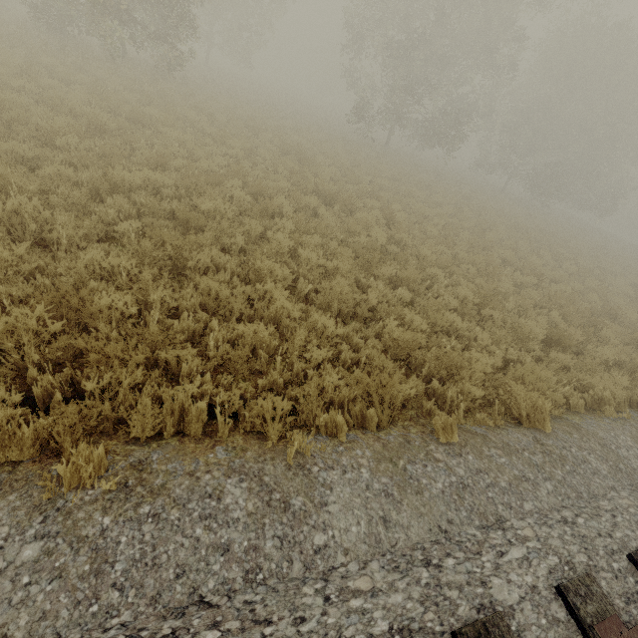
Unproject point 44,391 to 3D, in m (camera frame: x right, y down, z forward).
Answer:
(-2.68, 0.70, 3.11)

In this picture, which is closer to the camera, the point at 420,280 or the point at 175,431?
the point at 175,431

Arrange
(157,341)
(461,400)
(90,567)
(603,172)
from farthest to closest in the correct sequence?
(603,172) > (461,400) > (157,341) > (90,567)

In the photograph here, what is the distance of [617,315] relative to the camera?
451 inches

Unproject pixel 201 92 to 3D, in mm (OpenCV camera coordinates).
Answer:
(-7636, -14785, 20797)

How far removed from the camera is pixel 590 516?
3.60m

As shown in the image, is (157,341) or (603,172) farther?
(603,172)

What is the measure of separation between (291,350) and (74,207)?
4.83m

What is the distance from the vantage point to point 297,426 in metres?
3.93

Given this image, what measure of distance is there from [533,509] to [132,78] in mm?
21349

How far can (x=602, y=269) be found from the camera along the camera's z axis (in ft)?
60.7

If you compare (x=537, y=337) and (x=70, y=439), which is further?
(x=537, y=337)

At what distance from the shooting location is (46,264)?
452 cm

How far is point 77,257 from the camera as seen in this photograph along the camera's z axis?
4680mm

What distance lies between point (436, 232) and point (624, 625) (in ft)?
36.0

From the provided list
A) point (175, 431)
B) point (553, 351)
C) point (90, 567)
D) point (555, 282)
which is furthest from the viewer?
point (555, 282)

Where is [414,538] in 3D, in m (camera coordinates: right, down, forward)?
(0.85, 1.96, 2.85)

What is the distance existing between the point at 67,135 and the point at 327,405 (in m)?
8.58

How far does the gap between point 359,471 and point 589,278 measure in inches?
656

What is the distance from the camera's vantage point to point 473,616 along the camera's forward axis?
7.86 ft
